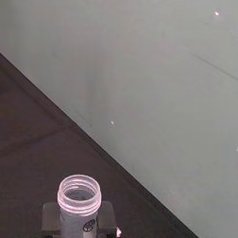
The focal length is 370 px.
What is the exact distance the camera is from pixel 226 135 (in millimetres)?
725

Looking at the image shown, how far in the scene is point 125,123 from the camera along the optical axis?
2.936 feet

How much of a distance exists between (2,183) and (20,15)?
81.8cm

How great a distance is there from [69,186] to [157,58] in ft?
2.12

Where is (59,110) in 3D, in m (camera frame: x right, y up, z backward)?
(-0.070, 0.010, -0.439)

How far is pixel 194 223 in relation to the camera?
850mm

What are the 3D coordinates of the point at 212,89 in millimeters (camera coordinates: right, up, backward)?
(169, 56, -710)

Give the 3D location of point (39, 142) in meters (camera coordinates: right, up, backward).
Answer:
(-0.084, -0.025, -0.389)

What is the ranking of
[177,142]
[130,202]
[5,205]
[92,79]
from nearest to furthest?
[5,205], [130,202], [177,142], [92,79]

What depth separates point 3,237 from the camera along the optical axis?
297 mm

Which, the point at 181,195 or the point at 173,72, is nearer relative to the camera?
the point at 173,72

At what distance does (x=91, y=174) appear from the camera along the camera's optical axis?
0.37 m

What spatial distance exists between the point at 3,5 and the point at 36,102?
0.78 metres

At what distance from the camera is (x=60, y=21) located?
3.059ft

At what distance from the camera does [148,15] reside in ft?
2.46

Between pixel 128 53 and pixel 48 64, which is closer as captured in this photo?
pixel 128 53

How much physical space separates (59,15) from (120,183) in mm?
654

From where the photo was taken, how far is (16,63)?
1132mm

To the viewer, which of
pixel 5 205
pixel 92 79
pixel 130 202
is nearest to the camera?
pixel 5 205

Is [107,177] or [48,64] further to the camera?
[48,64]

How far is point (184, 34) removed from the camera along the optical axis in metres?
0.71

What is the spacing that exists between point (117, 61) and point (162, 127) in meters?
0.18

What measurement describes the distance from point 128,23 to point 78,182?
2.225ft
